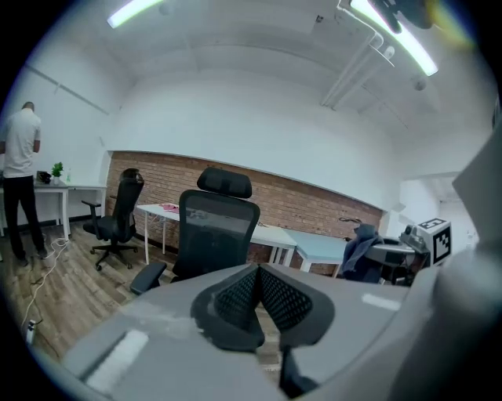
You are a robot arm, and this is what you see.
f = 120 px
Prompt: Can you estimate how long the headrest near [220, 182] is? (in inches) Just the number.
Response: 12.9

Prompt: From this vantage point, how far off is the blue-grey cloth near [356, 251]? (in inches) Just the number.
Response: 6.7

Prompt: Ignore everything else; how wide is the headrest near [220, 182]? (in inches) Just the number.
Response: 6.1

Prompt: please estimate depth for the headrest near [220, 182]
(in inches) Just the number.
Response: 28.3

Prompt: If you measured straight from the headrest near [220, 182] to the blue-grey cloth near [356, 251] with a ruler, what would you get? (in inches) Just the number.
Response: 28.4

